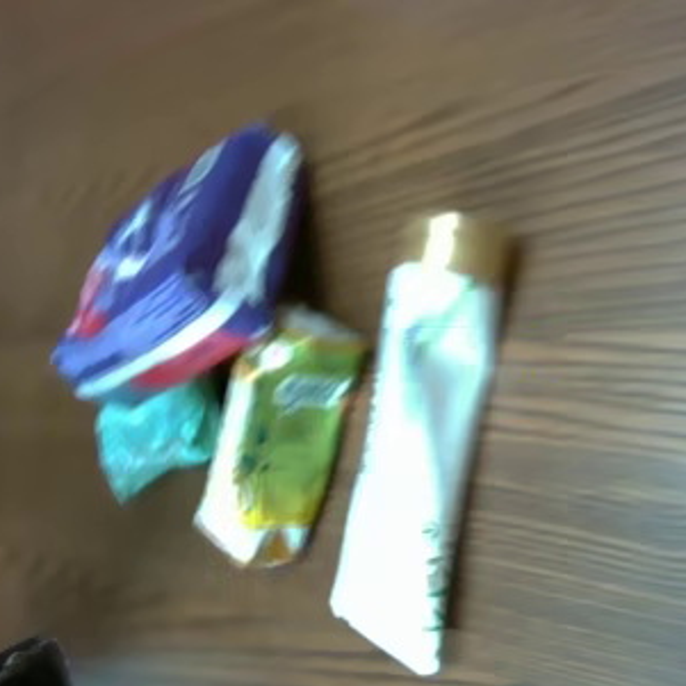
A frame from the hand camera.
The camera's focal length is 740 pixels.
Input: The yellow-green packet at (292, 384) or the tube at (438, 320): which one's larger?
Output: the tube
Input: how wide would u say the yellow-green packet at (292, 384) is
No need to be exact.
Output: 0.06 meters
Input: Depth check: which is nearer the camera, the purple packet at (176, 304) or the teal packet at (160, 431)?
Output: the purple packet
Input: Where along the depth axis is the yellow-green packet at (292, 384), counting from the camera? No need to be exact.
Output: 0.37 meters
